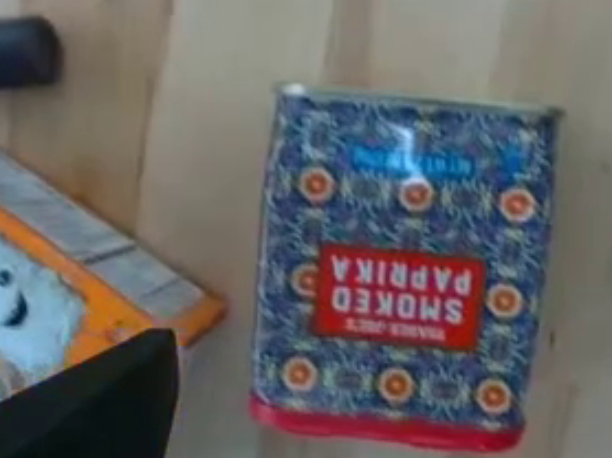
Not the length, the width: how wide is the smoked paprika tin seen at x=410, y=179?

6.3cm

